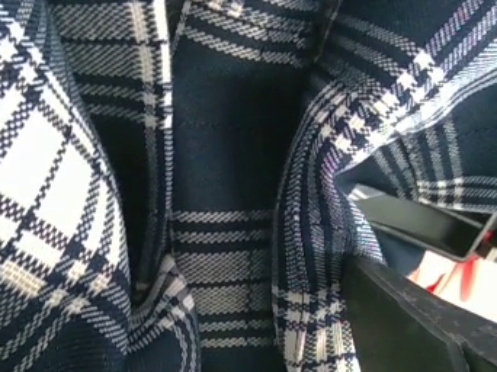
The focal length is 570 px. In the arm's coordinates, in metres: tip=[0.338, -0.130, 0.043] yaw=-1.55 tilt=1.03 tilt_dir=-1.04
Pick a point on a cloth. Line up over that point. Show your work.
Cloth: at (99, 153)
Spot straight below the gripper: (189, 267)
Error right in the image ~ -0.032 m
Error up in the image ~ 0.044 m
Image right, in the arm's axes = (cos(yaw), sin(yaw)) = (cos(-1.55), sin(-1.55)) = (0.021, -1.000)
Image up, in the arm's axes = (-sin(yaw), cos(yaw)) = (1.000, 0.021)
Move = error right * image right + error up * image up = -0.032 * (0.021, -1.000) + 0.044 * (1.000, 0.021) = (0.043, 0.033) m
Target = tip + move = (0.338, -0.130) + (0.043, 0.033) = (0.381, -0.097) m
Distance to move = sqrt(0.043**2 + 0.033**2) = 0.054 m
Already lined up (within 0.02 m)? 0.054 >= 0.02, so no
